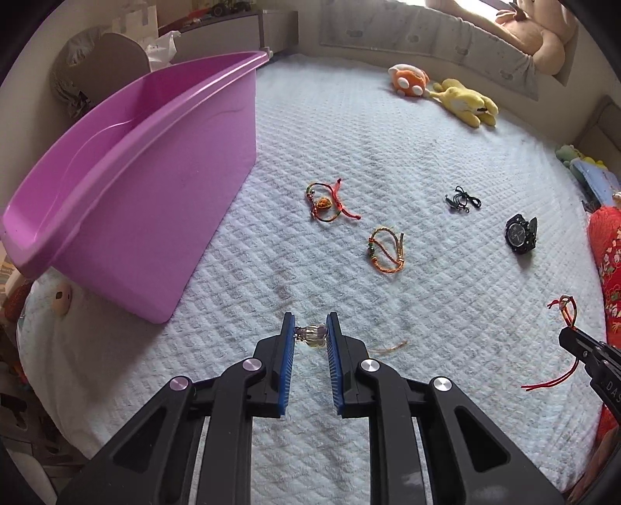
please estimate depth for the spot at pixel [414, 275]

26.3 cm

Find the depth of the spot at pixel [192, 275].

26.0 cm

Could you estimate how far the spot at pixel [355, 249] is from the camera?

28.0 cm

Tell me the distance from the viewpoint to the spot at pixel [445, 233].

29.8 cm

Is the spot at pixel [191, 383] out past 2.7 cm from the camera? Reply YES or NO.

YES

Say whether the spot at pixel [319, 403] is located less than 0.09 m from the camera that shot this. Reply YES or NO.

NO

